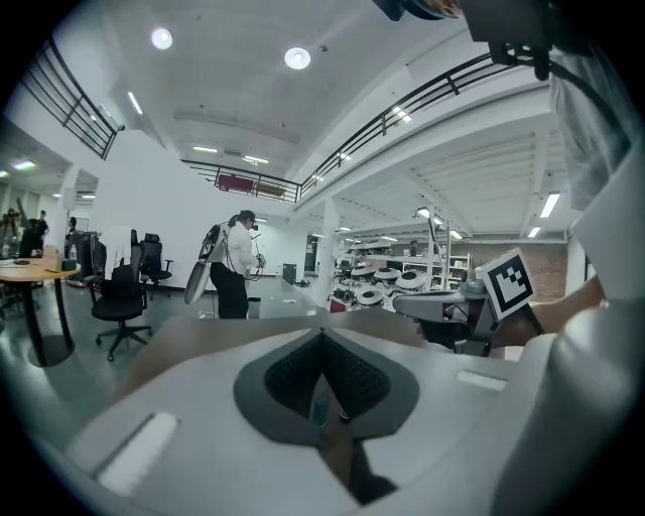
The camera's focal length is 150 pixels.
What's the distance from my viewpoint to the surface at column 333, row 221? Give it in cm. 307.4 cm
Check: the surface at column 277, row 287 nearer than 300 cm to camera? No
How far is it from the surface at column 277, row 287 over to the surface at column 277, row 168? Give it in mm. 6685 mm
